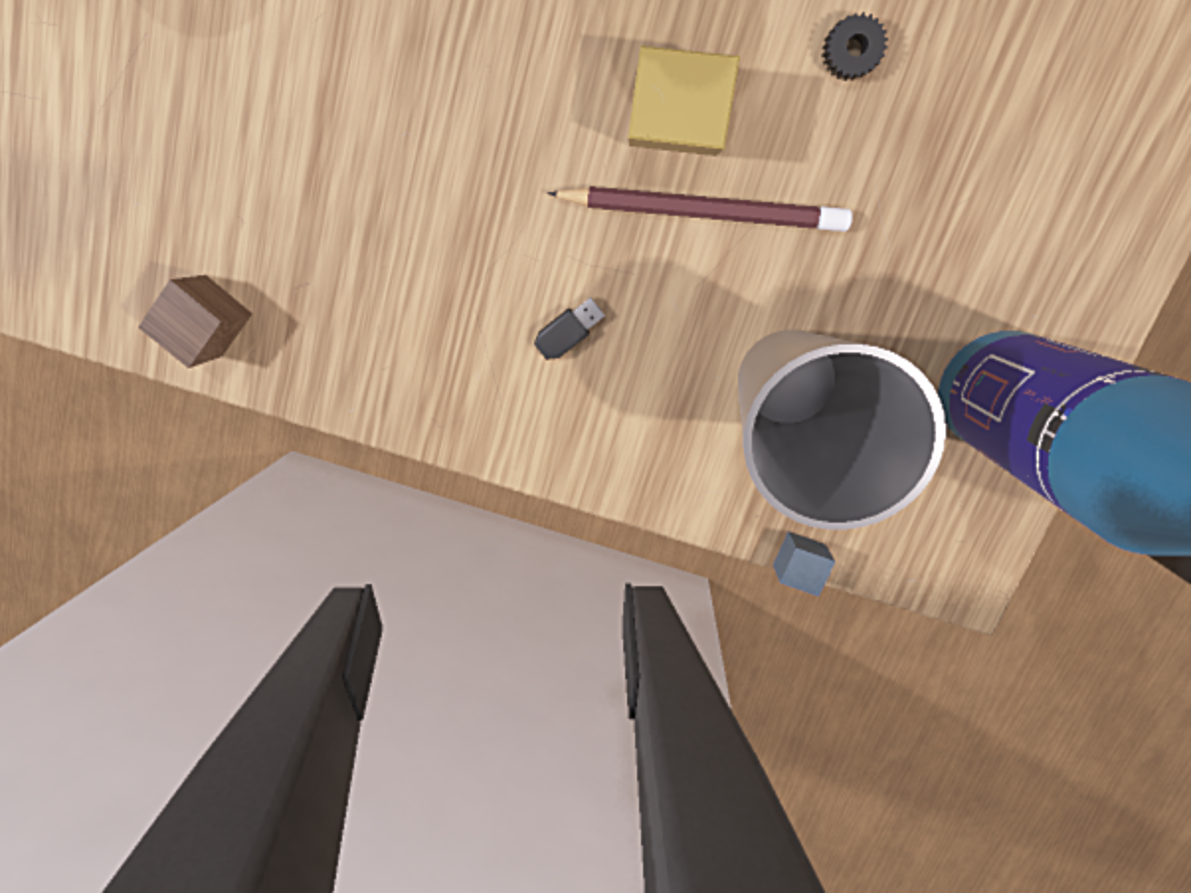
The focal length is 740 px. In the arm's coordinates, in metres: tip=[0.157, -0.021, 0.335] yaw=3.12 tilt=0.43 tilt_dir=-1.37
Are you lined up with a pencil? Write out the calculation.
Pencil: at (711, 208)
Spot straight below the gripper: (601, 328)
Offset right in the image ≈ 0.054 m
Offset up in the image ≈ 0.060 m
Image right, in the arm's axes = (cos(yaw), sin(yaw)) = (cos(3.12), sin(3.12)) = (-1.000, 0.022)
Image up, in the arm's axes = (-sin(yaw), cos(yaw)) = (-0.022, -1.000)
Move = offset right × image right + offset up × image up = 0.054 × (-1.000, 0.022) + 0.060 × (-0.022, -1.000) = (-0.055, -0.059) m
Goal = tip + move = (0.157, -0.021) + (-0.055, -0.059) = (0.102, -0.080) m
Distance to move = √((-0.055)² + (-0.059)²) = 0.081 m
Lined up (within 0.02 m)? 0.081 ≥ 0.02, so no
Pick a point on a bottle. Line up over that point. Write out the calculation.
Bottle: at (1081, 434)
Spot straight below the gripper: (601, 328)
Offset right in the image ≈ 0.175 m
Offset up in the image ≈ -0.018 m
Image right, in the arm's axes = (cos(yaw), sin(yaw)) = (cos(3.12), sin(3.12)) = (-1.000, 0.022)
Image up, in the arm's axes = (-sin(yaw), cos(yaw)) = (-0.022, -1.000)
Move = offset right × image right + offset up × image up = 0.175 × (-1.000, 0.022) + (-0.018) × (-0.022, -1.000) = (-0.175, 0.022) m
Goal = tip + move = (0.157, -0.021) + (-0.175, 0.022) = (-0.018, 0.001) m
Distance to move = √((-0.175)² + 0.022²) = 0.176 m
Already lined up (within 0.02 m)? 0.176 ≥ 0.02, so no
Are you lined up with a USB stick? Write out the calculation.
USB stick: at (568, 329)
Spot straight below the gripper: (601, 328)
Offset right in the image ≈ -0.016 m
Offset up in the image ≈ 0.001 m
Image right, in the arm's axes = (cos(yaw), sin(yaw)) = (cos(3.12), sin(3.12)) = (-1.000, 0.022)
Image up, in the arm's axes = (-sin(yaw), cos(yaw)) = (-0.022, -1.000)
Move = offset right × image right + offset up × image up = -0.016 × (-1.000, 0.022) + 0.001 × (-0.022, -1.000) = (0.016, -0.001) m
Goal = tip + move = (0.157, -0.021) + (0.016, -0.001) = (0.173, -0.022) m
Distance to move = √(0.016² + (-0.001)²) = 0.016 m
Lined up (within 0.02 m)? 0.016 < 0.02, so yes
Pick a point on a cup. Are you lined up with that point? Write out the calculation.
Cup: at (835, 428)
Spot straight below the gripper: (601, 328)
Offset right in the image ≈ 0.116 m
Offset up in the image ≈ -0.044 m
Image right, in the arm's axes = (cos(yaw), sin(yaw)) = (cos(3.12), sin(3.12)) = (-1.000, 0.022)
Image up, in the arm's axes = (-sin(yaw), cos(yaw)) = (-0.022, -1.000)
Move = offset right × image right + offset up × image up = 0.116 × (-1.000, 0.022) + (-0.044) × (-0.022, -1.000) = (-0.115, 0.047) m
Goal = tip + move = (0.157, -0.021) + (-0.115, 0.047) = (0.042, 0.026) m
Distance to move = √((-0.115)² + 0.047²) = 0.124 m
Lined up (within 0.02 m)? 0.124 ≥ 0.02, so no
